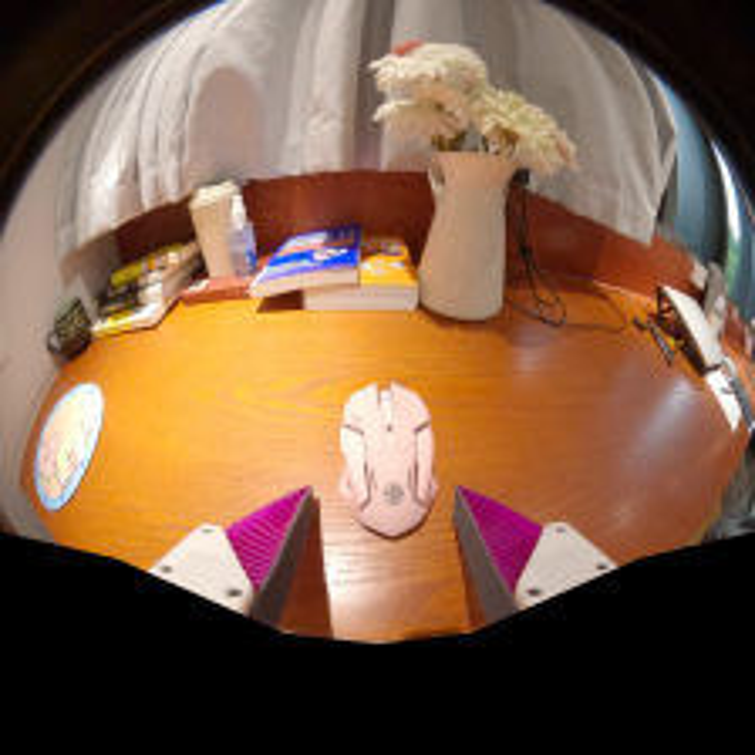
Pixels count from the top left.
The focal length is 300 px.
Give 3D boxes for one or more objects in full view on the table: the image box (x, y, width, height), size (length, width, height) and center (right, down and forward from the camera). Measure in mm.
pink computer mouse: [340, 381, 98, 155], [116, 63, 41], [6, 55, 205] mm

